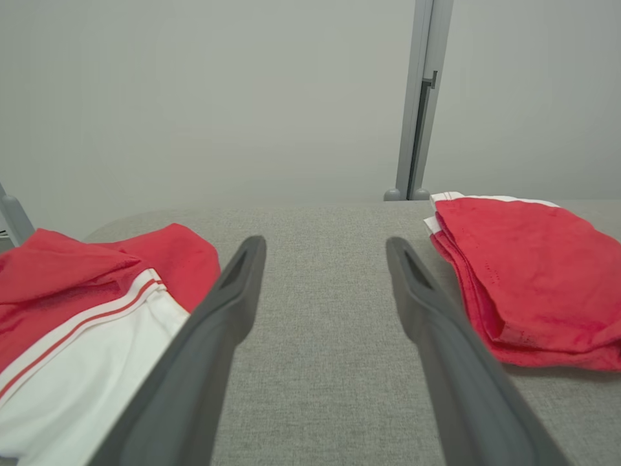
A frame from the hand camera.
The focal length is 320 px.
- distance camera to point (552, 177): 0.69 meters.
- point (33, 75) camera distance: 0.64 meters.
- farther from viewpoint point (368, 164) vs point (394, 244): Point (368, 164).
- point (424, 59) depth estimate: 0.59 meters.
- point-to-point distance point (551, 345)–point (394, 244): 0.17 meters.
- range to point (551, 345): 0.19 meters.
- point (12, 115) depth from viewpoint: 0.69 meters.
